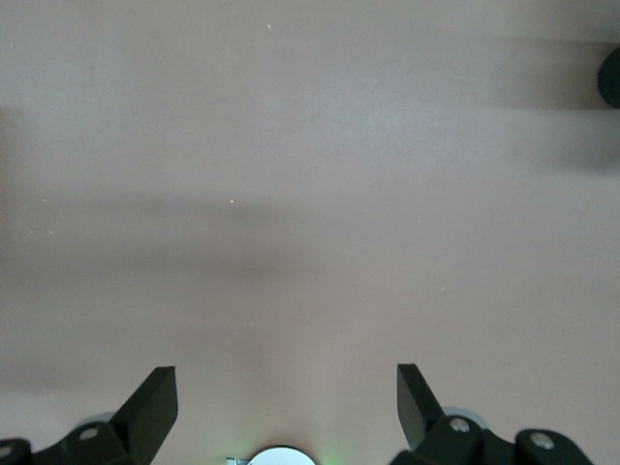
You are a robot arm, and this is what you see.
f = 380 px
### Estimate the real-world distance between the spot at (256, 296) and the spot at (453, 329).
Roughly 353 mm

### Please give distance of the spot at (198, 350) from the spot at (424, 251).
Roughly 437 mm

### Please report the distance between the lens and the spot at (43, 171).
Roughly 609 mm

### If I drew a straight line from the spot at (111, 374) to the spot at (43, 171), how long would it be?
Roughly 376 mm

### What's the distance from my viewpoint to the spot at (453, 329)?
Roughly 661 mm

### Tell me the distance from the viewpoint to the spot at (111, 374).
Roughly 686 mm

